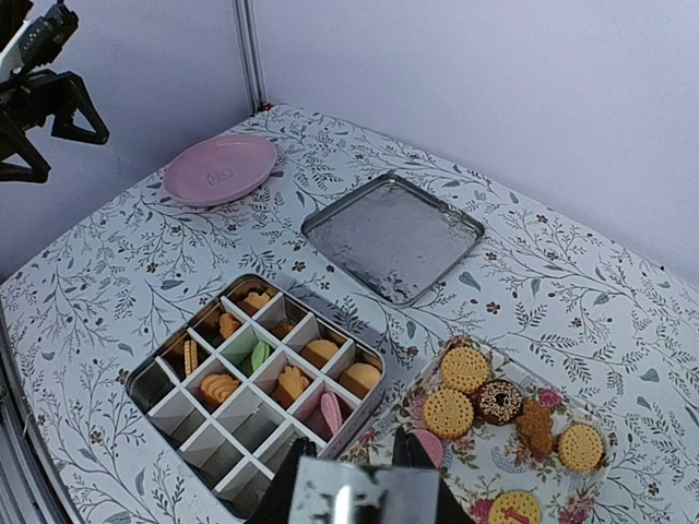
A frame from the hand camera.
Of the spot at pixel (101,260) and the spot at pixel (587,429), which one is farther from the camera? Answer: spot at pixel (101,260)
I need to know if the spot at pixel (193,219) is closer than 30 cm to the camera. Reply YES or NO. Answer: NO
Is the distance from the camera to the spot at pixel (196,124) greater than the distance to the spot at pixel (542,362)? Reply YES or NO. Answer: YES
